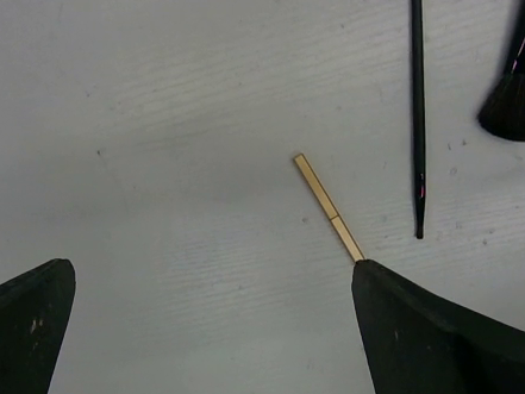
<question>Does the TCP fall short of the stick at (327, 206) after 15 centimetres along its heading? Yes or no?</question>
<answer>No.</answer>
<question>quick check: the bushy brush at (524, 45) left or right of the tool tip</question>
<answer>Right.</answer>
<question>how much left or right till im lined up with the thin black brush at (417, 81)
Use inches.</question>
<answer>4 inches right.</answer>
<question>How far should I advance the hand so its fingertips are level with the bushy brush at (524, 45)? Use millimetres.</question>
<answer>Approx. 130 millimetres.</answer>
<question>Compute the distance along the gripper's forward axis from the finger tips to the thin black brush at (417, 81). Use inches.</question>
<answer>Approx. 5 inches.</answer>
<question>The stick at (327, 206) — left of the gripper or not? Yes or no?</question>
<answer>No.</answer>
